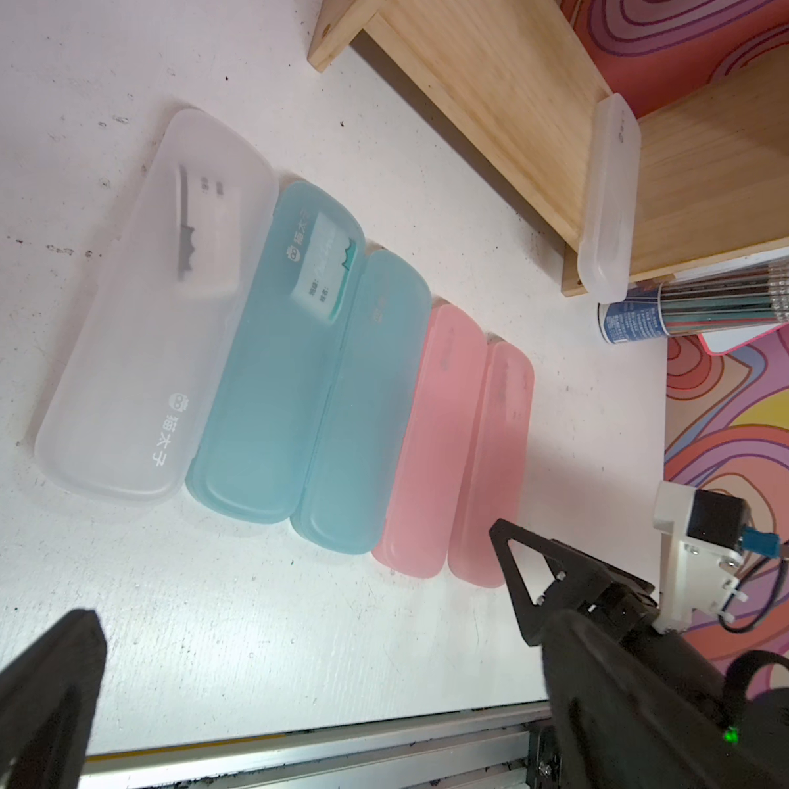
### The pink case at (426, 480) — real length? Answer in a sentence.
The object referred to as the pink case at (426, 480) is roughly 0.220 m long.

